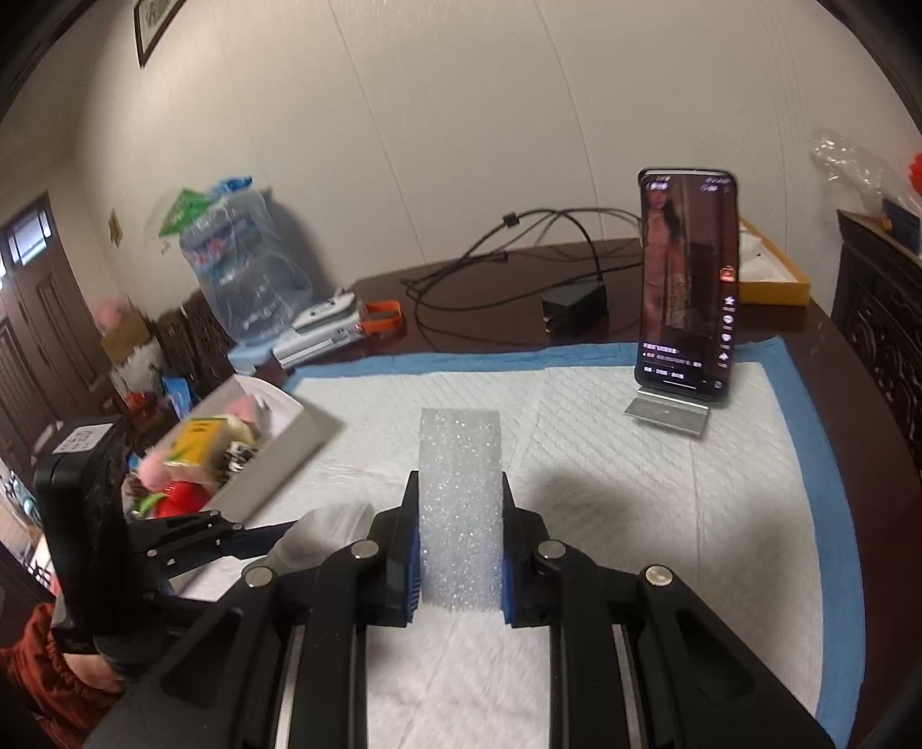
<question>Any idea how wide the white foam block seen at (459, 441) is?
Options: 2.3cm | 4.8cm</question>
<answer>2.3cm</answer>
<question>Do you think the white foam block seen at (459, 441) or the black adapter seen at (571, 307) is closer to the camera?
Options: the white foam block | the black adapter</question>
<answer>the white foam block</answer>
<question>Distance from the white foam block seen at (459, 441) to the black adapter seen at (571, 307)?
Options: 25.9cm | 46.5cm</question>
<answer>25.9cm</answer>
